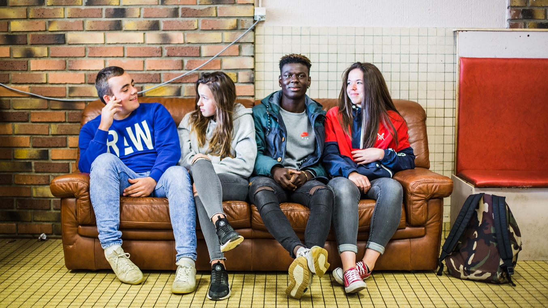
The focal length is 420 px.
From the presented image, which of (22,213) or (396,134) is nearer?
(396,134)

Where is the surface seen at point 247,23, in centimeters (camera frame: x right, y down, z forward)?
(-17, -84, 269)

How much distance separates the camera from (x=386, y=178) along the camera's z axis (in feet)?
6.64

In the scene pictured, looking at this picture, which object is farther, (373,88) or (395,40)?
(395,40)

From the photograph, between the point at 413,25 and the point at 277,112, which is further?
the point at 413,25

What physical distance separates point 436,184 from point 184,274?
1.22 metres

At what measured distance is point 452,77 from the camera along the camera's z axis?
2803 mm

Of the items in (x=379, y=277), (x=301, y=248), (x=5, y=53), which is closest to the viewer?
(x=301, y=248)

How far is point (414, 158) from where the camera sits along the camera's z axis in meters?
2.31

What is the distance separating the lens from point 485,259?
192 cm

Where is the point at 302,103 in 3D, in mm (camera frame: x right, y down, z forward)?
(162, -288, 2379)

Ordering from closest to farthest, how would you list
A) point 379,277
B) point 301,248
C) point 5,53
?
1. point 301,248
2. point 379,277
3. point 5,53

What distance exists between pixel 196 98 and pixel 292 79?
537 millimetres

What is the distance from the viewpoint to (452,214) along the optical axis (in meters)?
2.52

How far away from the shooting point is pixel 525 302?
5.70 ft

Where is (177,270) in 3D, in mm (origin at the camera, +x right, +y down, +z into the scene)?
(-426, 516, 1862)

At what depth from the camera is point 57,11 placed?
2664 mm

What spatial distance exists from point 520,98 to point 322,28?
52.2 inches

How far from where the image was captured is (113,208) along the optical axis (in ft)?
6.32

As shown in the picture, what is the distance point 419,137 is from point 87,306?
1911 millimetres

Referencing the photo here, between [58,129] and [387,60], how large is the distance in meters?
2.20

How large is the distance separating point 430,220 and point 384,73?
1.16m

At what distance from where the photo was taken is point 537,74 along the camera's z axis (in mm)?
2641
